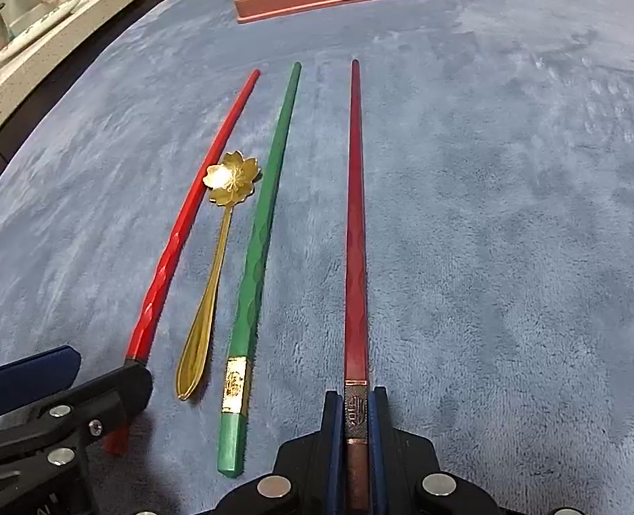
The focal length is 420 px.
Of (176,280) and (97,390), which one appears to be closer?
(97,390)

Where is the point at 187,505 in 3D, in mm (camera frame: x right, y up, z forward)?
(-45, -80, 117)

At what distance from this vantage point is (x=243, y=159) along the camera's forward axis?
7.75 inches

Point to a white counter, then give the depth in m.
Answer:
[63, 28], 0.444 m

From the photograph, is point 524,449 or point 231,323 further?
point 231,323

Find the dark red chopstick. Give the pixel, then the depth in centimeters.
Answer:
(354, 225), 16.4 centimeters

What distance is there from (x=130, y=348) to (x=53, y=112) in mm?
372

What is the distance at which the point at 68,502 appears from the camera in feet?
0.236

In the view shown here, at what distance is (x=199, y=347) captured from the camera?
0.483ft

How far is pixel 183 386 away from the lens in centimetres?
13.7

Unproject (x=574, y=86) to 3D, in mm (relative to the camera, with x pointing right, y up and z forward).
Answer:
(140, 101, 188)

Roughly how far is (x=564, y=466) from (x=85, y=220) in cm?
26.2

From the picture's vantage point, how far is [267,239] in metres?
0.172

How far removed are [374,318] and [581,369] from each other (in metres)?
0.071

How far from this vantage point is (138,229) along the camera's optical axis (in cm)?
20.4

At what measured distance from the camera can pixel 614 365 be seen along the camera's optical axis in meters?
0.105

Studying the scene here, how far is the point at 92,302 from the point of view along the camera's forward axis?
18.4 cm

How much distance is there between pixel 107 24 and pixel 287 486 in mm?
703
